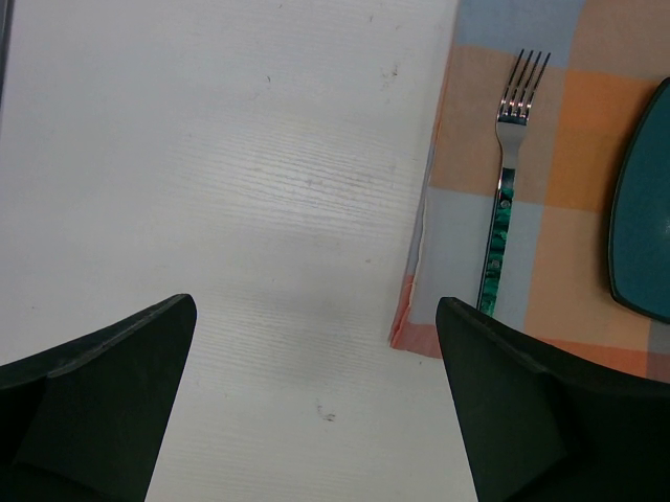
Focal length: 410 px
The placemat @ column 544, row 115 and point column 483, row 443 are 28.7 centimetres apart.
The placemat @ column 544, row 115 has a depth from the camera of 31.1 centimetres.
In this image, the depth of point column 63, row 162 is roughly 31.1 centimetres.
The distance from the camera to point column 272, row 20 is 30.6 centimetres.
